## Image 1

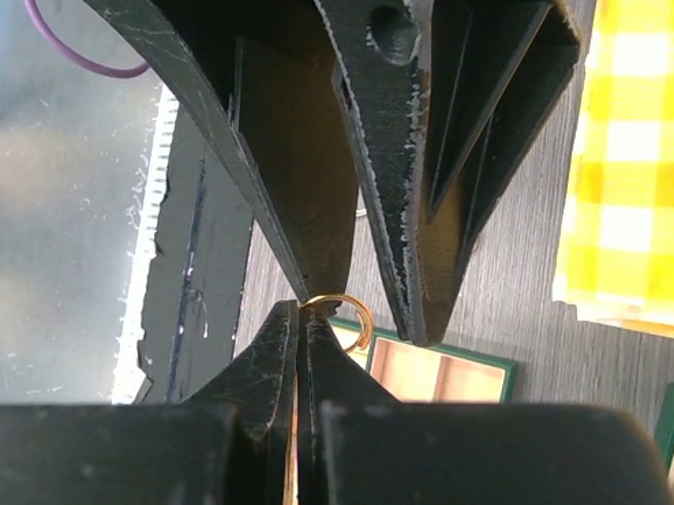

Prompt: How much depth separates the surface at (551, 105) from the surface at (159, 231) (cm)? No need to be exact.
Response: 35 centimetres

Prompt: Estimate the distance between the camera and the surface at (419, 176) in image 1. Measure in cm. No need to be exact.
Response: 10 centimetres

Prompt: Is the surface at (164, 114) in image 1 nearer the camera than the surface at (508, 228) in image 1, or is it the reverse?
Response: the surface at (508, 228) in image 1

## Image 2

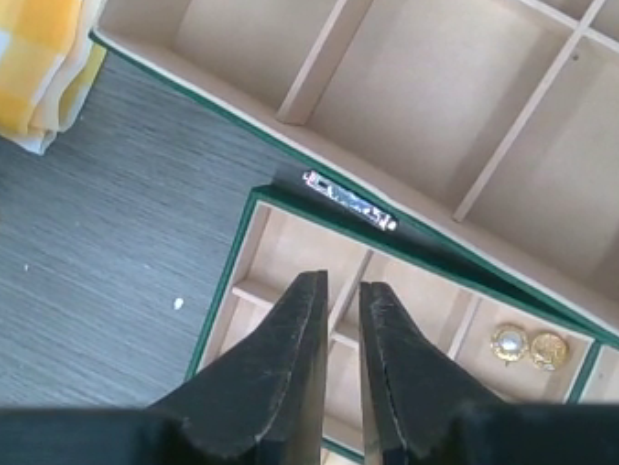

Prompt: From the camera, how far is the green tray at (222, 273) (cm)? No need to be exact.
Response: 32 centimetres

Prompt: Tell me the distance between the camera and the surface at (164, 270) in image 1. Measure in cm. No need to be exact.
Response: 47 centimetres

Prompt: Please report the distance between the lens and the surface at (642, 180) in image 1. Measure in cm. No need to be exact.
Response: 31 centimetres

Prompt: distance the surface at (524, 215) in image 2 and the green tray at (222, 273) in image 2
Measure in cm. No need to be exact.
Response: 13 centimetres

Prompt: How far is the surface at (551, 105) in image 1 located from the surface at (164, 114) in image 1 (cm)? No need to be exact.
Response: 43 centimetres

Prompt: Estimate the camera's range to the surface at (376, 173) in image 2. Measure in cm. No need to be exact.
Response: 27 centimetres

